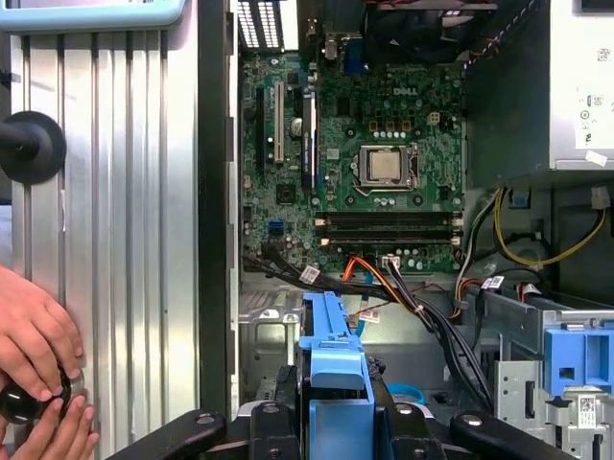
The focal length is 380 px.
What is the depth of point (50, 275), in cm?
44.2
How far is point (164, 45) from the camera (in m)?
0.43
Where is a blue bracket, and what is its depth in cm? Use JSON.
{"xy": [342, 425], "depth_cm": 12.0}
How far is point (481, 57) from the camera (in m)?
0.39
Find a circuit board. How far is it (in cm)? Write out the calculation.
Pixel: (385, 194)
Opposite edges: (349, 254), (353, 75)
Apparent size = √((353 − 349)² + (254 − 75)²) = 179 px
Physical size ≈ 19.9 cm
Depth = focal length × physical size ÷ apparent size = 380 × 19.9 ÷ 179 = 42.2 cm
